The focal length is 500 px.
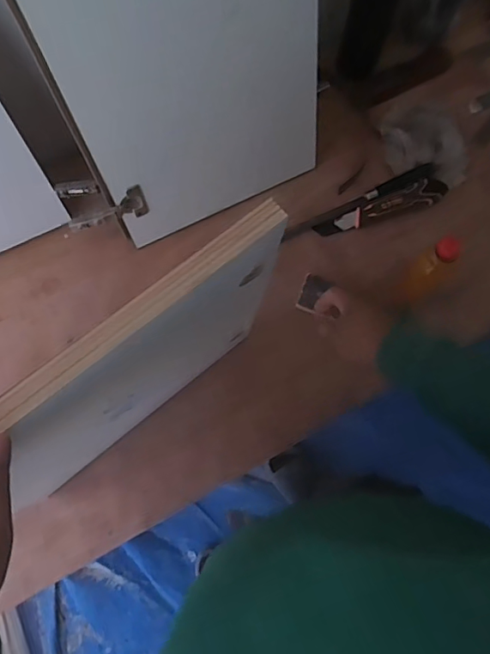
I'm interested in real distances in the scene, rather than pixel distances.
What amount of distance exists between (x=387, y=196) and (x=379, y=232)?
7.6 cm

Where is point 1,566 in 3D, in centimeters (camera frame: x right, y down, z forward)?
(-15.0, 14.7, 31.1)

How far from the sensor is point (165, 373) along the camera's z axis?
0.78 meters

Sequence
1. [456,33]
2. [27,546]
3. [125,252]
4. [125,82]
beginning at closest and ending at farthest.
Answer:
1. [125,82]
2. [27,546]
3. [125,252]
4. [456,33]

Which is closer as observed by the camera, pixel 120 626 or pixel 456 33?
pixel 456 33

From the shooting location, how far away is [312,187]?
2.906ft

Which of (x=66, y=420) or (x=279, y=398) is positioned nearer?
(x=66, y=420)

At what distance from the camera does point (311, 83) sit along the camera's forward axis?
74.0 centimetres

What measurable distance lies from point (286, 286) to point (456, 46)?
0.69 m

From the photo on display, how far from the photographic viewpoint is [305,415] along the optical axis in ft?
2.66

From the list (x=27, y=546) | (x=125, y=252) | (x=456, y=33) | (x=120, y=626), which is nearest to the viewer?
(x=27, y=546)

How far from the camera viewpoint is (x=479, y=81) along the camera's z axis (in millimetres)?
951

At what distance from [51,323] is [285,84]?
1.713 feet

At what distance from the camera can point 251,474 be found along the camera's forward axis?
1.38 metres

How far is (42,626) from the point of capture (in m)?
1.28

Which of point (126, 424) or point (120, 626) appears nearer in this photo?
point (126, 424)

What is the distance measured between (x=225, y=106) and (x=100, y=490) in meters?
0.60

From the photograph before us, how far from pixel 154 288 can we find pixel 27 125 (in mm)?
511

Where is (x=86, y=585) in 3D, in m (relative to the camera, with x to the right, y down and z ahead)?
(-0.409, 0.665, 1.308)

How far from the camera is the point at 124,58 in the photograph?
1.987 feet

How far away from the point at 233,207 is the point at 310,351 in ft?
0.97

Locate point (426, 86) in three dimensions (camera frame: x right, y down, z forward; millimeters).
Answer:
(348, -460, 951)

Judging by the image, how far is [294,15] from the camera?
64.8cm
